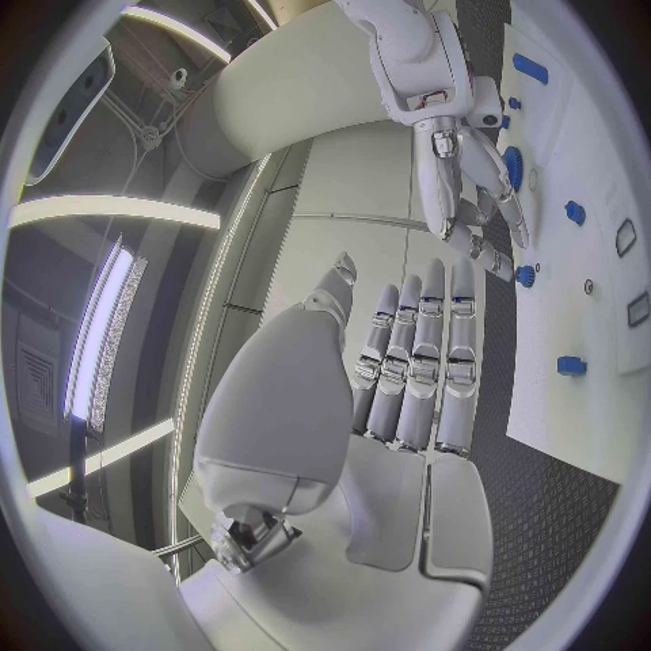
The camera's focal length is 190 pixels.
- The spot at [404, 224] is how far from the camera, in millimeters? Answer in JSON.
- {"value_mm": 759}
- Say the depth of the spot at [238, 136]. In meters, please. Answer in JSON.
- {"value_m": 0.809}
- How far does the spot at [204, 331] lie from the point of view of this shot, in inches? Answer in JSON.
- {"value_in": 45.1}
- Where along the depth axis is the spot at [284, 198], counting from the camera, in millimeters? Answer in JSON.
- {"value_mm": 1263}
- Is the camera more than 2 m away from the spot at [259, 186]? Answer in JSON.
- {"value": false}
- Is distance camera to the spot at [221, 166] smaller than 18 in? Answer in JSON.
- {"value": false}
